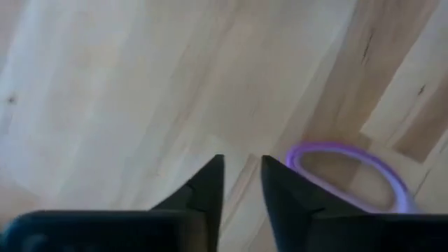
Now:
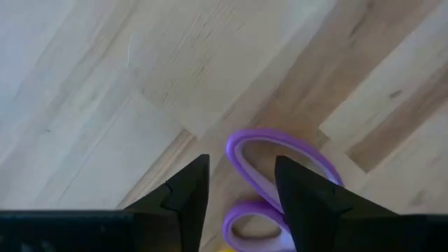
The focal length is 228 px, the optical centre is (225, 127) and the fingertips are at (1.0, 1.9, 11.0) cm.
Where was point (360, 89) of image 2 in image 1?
[386, 94]
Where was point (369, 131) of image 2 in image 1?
[408, 127]
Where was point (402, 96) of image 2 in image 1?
[426, 93]
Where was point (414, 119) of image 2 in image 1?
[445, 109]
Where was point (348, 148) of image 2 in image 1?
[394, 144]
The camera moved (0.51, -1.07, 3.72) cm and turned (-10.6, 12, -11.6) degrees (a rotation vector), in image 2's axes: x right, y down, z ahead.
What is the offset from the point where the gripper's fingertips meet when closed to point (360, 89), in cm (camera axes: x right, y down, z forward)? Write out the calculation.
In image 1: (386, 94)
Lens distortion: small
With the camera's turn undone = (386, 94) rotated by (10.6, -12, 11.6) degrees = (333, 82)
Disparity in x = 333 - 360 = -27 px
Pixels from centre = 333 - 225 = 108 px
Depth = (focal length * move right - pixels from centre * move ahead) / disparity = (228 * 0.51 - 108 * 3.72) / (-27) = (116.28 - 401.76) / (-27) = -285.48 / (-27) = 10.6 cm
Right of the camera = (x - centre x) * depth / focal length = (360 - 225) * 10.6 / 228 = 6.3 cm
Down from the camera = (y - centre y) * depth / focal length = (89 - 127) * 10.6 / 228 = -1.8 cm
From the fingertips = (right, down, depth) - fingertips = (6.3, -1.8, 10.6) - (1.0, 1.9, 11.0) = (5.3, -3.7, -0.4) cm
Between the fingers? no
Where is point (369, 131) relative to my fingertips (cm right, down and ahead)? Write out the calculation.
In image 1: (408, 127)
Lens distortion: small
With the camera's turn undone = (408, 127) rotated by (10.6, -12, 11.6) degrees = (341, 115)
Disparity in x = 341 - 369 = -28 px
Pixels from centre = 341 - 225 = 116 px
Depth = (focal length * move right - pixels from centre * move ahead) / disparity = (228 * 0.51 - 116 * 3.72) / (-28) = (116.28 - 431.52) / (-28) = -315.24 / (-28) = 11.3 cm
Right of the camera = (x - centre x) * depth / focal length = (369 - 225) * 11.3 / 228 = 7.1 cm
Down from the camera = (y - centre y) * depth / focal length = (131 - 127) * 11.3 / 228 = 0.2 cm
From the fingertips = (right, down, depth) - fingertips = (7.1, 0.2, 11.3) - (1.0, 1.9, 11.0) = (6.1, -1.7, 0.3) cm
Between the fingers? no
